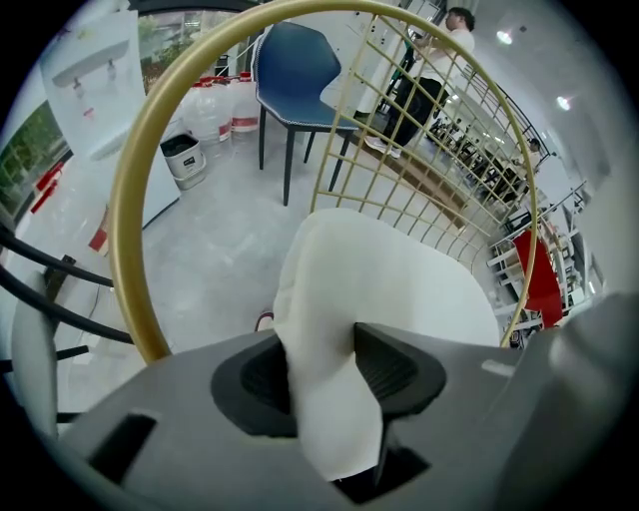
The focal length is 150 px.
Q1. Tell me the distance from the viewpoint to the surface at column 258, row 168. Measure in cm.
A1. 82.3

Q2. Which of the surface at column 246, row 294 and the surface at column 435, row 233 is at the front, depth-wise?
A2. surface at column 246, row 294

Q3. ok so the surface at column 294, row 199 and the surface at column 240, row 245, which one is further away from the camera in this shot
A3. surface at column 294, row 199

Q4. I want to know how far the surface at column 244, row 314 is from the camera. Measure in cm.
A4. 49.9

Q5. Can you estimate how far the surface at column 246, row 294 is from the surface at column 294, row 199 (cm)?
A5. 55.0

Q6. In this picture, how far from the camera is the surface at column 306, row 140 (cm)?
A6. 111.7

